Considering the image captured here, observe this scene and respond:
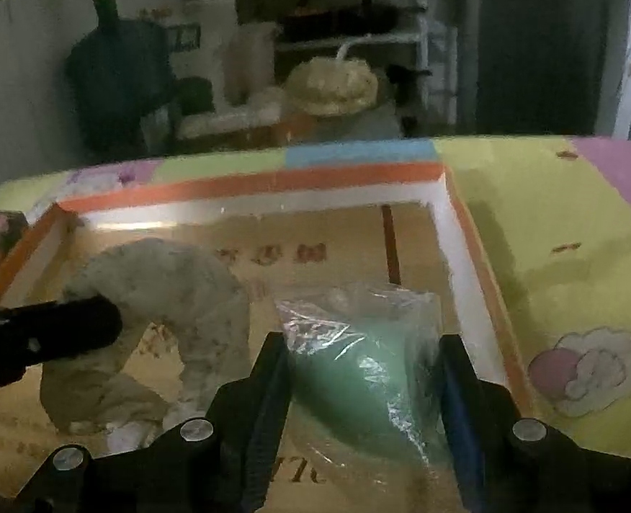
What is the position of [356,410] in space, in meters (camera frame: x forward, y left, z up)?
(0.106, -0.010, -0.039)

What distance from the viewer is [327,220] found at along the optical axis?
289 mm

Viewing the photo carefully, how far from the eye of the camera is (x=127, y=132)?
97.1cm

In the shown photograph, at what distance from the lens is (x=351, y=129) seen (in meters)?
1.108

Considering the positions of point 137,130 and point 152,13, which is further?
point 152,13

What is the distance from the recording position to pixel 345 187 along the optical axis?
288mm

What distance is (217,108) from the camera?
1.282 meters

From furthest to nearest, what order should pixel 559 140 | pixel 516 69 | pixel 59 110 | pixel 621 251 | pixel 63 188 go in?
pixel 516 69 → pixel 59 110 → pixel 63 188 → pixel 559 140 → pixel 621 251

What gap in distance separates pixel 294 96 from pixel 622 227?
1.080 m

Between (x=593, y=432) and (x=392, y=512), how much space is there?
8.8 cm

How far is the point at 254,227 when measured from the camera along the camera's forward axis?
293 mm

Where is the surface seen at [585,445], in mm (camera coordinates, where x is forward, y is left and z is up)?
(143, -106, -79)

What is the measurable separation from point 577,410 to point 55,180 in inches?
20.03

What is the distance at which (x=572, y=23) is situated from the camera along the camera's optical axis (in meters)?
1.421

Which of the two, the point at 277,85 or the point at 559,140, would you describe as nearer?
the point at 559,140

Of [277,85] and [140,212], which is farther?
[277,85]

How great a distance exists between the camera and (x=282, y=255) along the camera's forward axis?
0.268 m

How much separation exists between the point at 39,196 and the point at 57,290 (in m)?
0.197

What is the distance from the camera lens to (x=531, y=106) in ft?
5.524

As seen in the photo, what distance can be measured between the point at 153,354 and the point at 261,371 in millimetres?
130

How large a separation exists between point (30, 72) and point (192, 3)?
565 millimetres

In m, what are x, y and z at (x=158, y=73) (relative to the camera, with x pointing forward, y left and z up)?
(0.932, 0.379, 0.417)

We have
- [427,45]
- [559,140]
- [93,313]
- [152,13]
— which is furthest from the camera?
[427,45]
